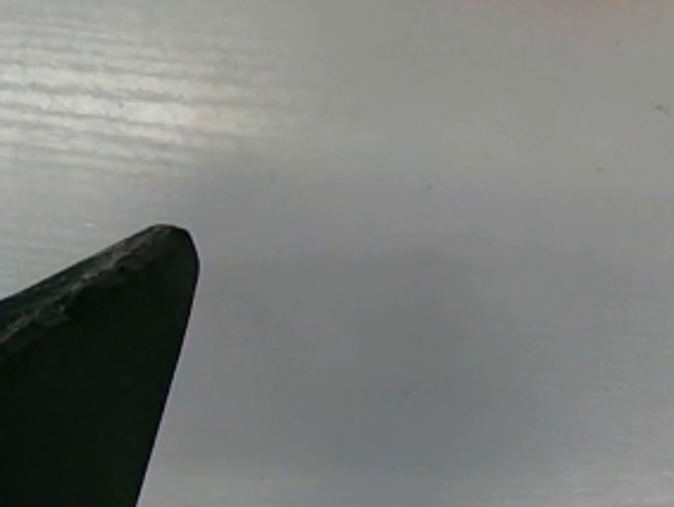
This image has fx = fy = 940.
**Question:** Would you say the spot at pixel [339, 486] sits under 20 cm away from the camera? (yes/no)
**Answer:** No.

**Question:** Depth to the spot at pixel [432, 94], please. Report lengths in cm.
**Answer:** 32.4 cm.

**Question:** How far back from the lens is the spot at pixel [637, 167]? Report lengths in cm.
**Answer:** 33.6 cm.

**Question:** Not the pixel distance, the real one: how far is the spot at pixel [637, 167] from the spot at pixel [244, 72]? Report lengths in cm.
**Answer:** 14.6 cm.

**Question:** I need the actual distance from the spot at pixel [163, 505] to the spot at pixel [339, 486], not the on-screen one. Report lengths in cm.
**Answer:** 5.7 cm.

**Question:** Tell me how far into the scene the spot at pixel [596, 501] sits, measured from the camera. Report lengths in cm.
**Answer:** 34.4 cm.

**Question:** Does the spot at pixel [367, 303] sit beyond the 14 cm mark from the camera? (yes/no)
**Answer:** Yes.

